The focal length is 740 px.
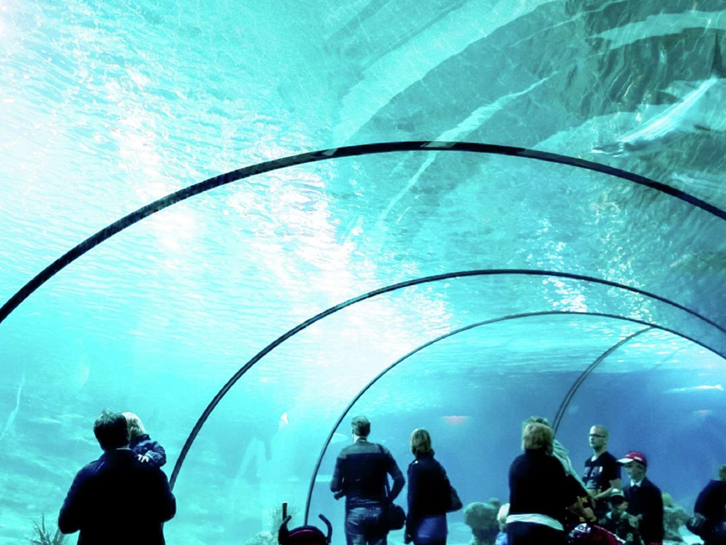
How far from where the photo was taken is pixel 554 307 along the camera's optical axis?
15947 mm

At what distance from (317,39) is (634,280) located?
23.6 feet

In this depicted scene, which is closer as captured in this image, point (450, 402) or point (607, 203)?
point (607, 203)

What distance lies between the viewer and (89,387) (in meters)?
75.7

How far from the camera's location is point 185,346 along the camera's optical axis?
146 ft

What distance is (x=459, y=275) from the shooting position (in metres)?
9.50

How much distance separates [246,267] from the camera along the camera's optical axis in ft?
56.6

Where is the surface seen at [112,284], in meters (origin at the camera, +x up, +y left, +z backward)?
(-0.47, 10.82, -30.83)

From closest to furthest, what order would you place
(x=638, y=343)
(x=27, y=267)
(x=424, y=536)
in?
(x=424, y=536) < (x=638, y=343) < (x=27, y=267)

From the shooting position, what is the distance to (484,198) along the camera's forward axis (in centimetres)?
951

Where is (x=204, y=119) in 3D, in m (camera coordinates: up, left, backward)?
(1.71, 1.78, -7.97)

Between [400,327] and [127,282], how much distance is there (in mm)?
14981

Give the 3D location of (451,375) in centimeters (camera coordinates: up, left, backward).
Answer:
(-450, -375, -3393)

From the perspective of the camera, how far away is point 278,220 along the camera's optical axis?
11740 mm

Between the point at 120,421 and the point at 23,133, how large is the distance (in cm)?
828

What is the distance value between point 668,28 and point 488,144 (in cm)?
199

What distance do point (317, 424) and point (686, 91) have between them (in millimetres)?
52104

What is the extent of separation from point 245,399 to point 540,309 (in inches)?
2571

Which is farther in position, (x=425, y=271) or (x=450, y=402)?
(x=450, y=402)

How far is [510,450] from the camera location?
167 feet

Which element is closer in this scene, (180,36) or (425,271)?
(180,36)

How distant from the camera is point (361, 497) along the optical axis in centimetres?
809

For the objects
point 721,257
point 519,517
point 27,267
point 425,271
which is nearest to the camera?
point 519,517
